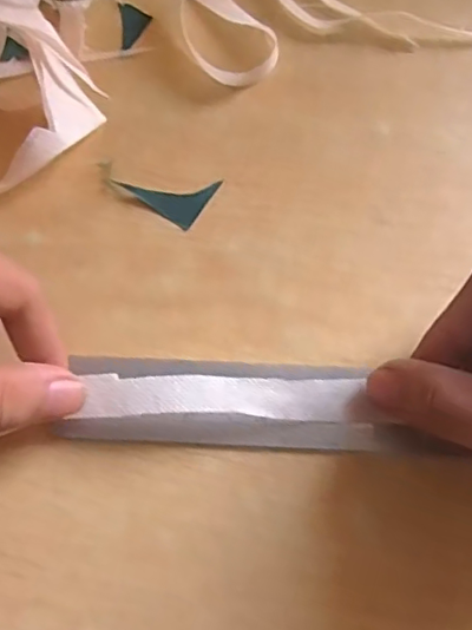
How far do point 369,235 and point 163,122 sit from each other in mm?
92

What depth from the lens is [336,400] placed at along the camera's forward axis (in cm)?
23.9

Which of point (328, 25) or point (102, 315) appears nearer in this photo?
point (102, 315)

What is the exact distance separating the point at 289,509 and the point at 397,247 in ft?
0.338

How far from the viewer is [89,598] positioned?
0.220 meters

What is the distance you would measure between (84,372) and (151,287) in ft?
0.139

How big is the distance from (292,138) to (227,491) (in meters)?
0.137

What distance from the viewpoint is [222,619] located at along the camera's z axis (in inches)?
8.65

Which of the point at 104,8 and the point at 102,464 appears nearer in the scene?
the point at 102,464

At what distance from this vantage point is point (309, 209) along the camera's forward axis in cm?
26.1

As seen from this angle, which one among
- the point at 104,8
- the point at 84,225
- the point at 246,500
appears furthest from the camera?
the point at 104,8

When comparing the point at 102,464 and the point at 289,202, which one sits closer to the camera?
the point at 102,464

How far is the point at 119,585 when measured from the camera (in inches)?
8.69

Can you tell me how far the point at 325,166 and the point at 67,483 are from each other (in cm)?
15.2

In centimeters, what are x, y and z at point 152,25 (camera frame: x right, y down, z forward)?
(-3.4, -11.9, 27.9)

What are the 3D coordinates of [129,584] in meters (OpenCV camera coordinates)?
(-0.035, 0.089, 0.221)

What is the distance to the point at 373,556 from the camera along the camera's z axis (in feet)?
0.752

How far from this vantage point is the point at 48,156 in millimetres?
250

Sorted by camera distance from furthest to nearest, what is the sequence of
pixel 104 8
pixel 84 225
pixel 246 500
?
1. pixel 104 8
2. pixel 84 225
3. pixel 246 500

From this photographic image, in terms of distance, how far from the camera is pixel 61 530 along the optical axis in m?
0.227

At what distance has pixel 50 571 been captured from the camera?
0.223m

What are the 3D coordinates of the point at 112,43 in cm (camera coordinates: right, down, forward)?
(-5.1, -11.1, 27.7)
